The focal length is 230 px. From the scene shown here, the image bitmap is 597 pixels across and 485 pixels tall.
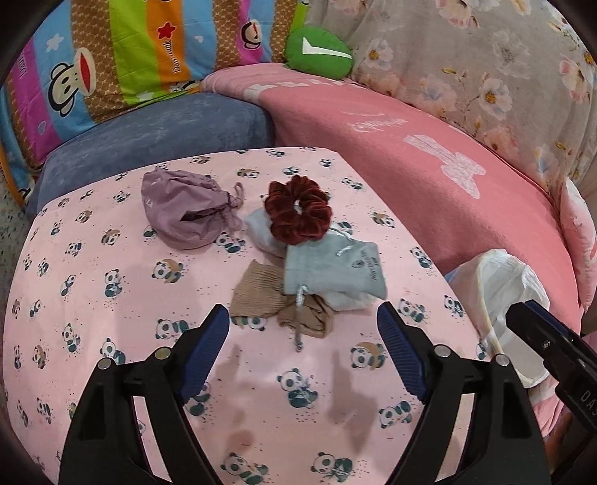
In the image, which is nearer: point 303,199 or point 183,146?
point 303,199

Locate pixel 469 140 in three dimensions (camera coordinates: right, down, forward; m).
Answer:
(0.659, -0.413, 0.666)

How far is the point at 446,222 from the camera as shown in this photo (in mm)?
382

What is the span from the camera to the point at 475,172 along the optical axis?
1.469 ft

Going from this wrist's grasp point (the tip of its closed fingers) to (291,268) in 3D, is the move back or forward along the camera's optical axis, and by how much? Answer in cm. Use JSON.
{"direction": "forward", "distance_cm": 5.9}

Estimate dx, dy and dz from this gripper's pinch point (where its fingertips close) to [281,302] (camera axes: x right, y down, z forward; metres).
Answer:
(-0.019, 0.016, 0.067)

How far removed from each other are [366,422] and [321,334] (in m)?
0.094

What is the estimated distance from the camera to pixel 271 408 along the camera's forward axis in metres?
0.148

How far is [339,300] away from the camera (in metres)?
0.191

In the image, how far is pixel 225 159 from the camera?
1.174 ft

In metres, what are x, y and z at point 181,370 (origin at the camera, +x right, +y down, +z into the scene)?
(-0.043, 0.044, 0.063)

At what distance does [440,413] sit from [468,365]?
31 millimetres

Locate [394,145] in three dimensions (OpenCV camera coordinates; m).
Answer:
(0.186, -0.204, 0.417)

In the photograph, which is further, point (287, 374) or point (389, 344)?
point (287, 374)

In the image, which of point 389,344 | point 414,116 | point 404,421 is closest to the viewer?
point 389,344

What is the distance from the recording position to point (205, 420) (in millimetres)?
130

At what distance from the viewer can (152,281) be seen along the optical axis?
0.198 m

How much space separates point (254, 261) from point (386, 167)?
335 mm

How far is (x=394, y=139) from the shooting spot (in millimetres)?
428

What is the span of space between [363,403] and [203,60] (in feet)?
3.461

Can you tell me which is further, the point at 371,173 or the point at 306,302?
the point at 371,173

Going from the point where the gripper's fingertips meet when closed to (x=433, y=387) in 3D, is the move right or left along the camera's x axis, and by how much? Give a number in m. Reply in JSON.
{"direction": "right", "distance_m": 0.043}

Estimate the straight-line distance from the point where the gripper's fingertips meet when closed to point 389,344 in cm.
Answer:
5.5

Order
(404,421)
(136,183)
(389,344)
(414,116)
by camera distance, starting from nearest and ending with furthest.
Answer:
(389,344)
(404,421)
(136,183)
(414,116)

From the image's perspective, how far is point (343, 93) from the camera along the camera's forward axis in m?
0.663

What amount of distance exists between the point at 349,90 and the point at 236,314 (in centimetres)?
87.5

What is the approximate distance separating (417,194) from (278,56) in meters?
0.992
